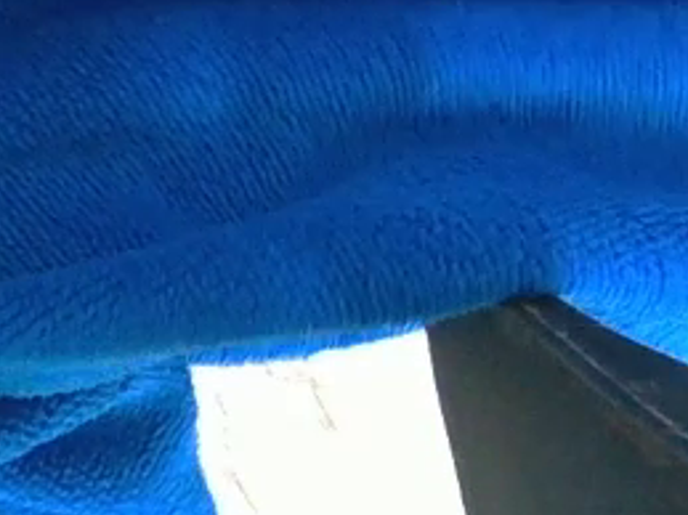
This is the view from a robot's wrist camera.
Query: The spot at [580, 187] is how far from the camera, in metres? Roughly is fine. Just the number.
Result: 0.15
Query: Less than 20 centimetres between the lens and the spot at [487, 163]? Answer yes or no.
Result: Yes
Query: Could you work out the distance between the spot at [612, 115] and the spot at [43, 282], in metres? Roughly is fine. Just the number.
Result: 0.08
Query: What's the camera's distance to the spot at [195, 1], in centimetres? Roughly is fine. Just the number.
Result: 13
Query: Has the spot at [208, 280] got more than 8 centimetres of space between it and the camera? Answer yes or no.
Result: Yes
